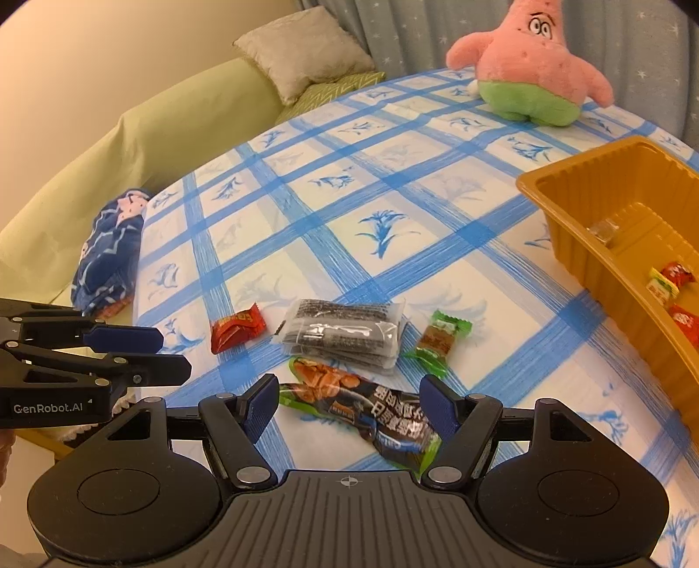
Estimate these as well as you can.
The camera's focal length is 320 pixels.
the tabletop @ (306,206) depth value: 349 mm
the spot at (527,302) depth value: 211 mm
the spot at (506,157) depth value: 325 mm
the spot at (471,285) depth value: 233 mm
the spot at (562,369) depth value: 174 mm
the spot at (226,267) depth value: 317 mm
